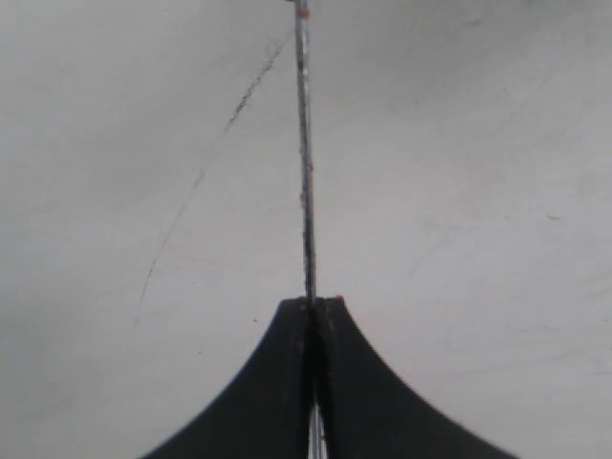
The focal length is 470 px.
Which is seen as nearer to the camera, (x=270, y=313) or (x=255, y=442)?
(x=255, y=442)

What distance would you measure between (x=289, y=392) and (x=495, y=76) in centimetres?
16.0

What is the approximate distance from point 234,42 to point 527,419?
21.7 cm

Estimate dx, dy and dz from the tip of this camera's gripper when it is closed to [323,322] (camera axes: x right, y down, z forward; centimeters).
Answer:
(0.2, -0.7, -1.9)

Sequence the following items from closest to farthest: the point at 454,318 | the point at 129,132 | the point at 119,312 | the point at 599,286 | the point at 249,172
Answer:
the point at 599,286, the point at 454,318, the point at 249,172, the point at 129,132, the point at 119,312

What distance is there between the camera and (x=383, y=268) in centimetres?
21.9

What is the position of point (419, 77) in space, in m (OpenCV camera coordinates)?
(0.049, -0.055, 0.200)

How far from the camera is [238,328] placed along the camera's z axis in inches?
10.10

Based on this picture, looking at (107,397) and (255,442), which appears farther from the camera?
(107,397)

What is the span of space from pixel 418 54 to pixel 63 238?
238 mm

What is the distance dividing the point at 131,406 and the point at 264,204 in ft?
0.540

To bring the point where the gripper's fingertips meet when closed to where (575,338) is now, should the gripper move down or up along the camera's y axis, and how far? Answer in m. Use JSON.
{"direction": "down", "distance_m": 0.021}

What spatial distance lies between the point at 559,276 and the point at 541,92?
0.073 m

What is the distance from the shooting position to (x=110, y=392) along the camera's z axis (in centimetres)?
30.3

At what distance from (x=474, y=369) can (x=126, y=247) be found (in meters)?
0.199

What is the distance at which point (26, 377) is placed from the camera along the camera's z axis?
0.333 meters

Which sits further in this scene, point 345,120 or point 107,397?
point 107,397

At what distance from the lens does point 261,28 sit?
0.740 feet

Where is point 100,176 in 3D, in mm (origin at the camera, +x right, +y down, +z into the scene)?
(-120, -19, 279)

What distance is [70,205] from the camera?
0.292 m

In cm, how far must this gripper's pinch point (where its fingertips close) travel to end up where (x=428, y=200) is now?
10.7

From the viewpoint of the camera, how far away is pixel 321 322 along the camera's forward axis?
101 millimetres

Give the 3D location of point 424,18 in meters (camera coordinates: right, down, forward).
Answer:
(0.050, -0.079, 0.196)

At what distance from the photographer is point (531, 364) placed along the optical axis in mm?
200

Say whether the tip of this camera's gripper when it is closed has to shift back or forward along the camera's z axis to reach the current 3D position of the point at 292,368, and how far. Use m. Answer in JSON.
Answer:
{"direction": "back", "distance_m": 0.036}

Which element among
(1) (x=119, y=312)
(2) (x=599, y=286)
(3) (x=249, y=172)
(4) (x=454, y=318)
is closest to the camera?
(2) (x=599, y=286)

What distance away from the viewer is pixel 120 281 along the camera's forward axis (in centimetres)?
28.6
